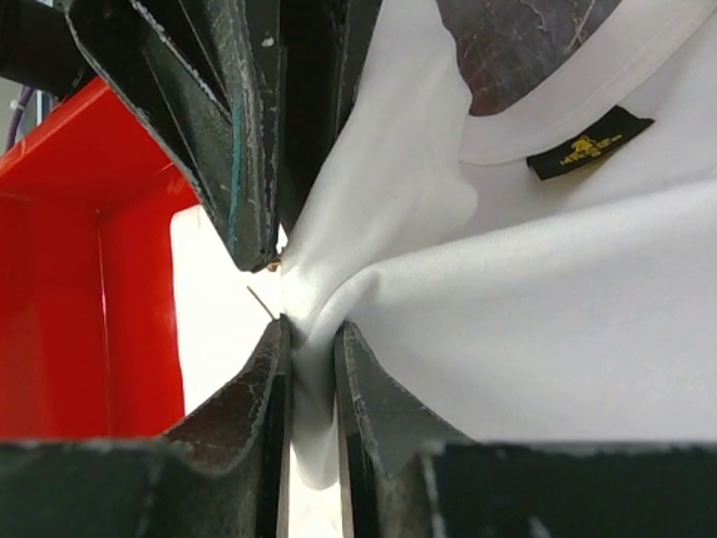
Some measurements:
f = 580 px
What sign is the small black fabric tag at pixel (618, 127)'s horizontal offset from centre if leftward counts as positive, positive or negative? Negative
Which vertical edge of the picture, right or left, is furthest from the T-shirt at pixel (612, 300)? Left
